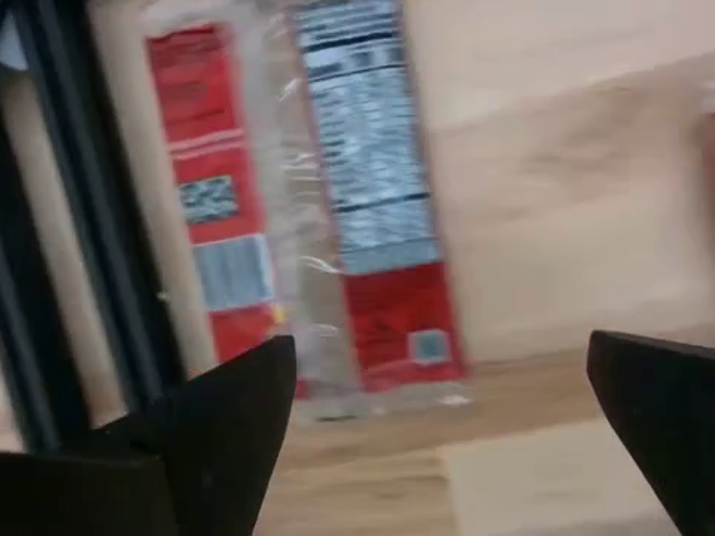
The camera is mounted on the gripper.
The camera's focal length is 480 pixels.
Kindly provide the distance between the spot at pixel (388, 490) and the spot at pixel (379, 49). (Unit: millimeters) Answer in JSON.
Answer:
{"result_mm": 181}
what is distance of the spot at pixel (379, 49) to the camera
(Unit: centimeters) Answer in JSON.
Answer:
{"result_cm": 18.2}
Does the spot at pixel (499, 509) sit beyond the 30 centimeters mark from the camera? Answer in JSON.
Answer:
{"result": false}
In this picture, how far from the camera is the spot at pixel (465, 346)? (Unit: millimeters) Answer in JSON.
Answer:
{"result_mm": 200}
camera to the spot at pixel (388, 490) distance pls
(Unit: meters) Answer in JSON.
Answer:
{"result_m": 0.207}
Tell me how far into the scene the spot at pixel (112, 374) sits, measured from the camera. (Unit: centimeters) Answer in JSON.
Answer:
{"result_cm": 23.0}
